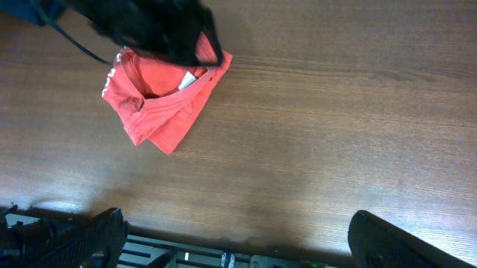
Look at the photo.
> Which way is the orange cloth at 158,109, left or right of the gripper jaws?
Left, I think.
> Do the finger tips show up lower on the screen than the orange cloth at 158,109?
Yes.
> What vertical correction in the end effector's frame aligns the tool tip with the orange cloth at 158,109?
It's 6.6 centimeters down in the gripper's frame.
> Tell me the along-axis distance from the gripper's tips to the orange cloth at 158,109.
32.9 centimeters more.
